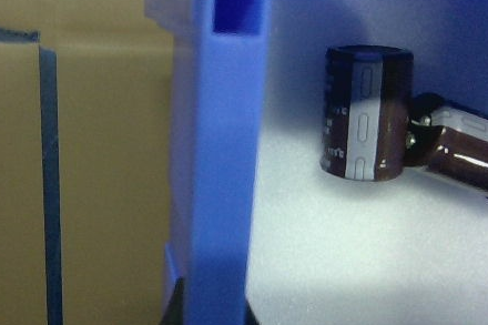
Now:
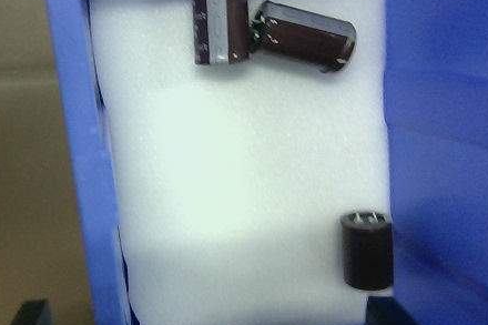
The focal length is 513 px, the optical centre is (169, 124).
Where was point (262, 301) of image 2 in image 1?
out of view
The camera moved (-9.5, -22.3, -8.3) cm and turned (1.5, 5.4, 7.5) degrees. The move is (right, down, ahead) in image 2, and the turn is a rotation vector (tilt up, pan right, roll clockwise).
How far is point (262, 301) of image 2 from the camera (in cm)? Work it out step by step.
Match in image 1: out of view, so can't triangulate
Estimated depth ≈ 31.4 cm
